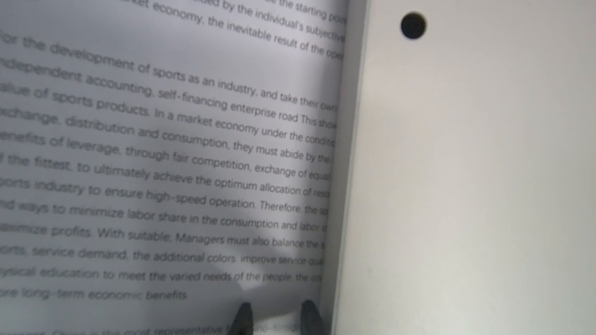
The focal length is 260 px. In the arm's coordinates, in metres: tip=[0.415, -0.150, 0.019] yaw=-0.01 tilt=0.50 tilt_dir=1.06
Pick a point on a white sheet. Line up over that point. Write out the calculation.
White sheet: pixel (147, 139)
Spot straight below the gripper: (272, 314)
Error right in the image ≈ -0.042 m
Error up in the image ≈ 0.061 m
Image right, in the arm's axes = (cos(yaw), sin(yaw)) = (cos(-0.01), sin(-0.01)) = (1.000, -0.010)
Image up, in the arm's axes = (-sin(yaw), cos(yaw)) = (0.010, 1.000)
Move = error right × image right + error up × image up = -0.042 × (1.000, -0.010) + 0.061 × (0.010, 1.000) = (-0.041, 0.061) m
Target = tip + move = (0.415, -0.150) + (-0.041, 0.061) = (0.374, -0.089) m
Length of the move = √((-0.041)² + 0.061²) = 0.073 m
Lined up before moving (within 0.02 m)? 0.073 ≥ 0.02, so no
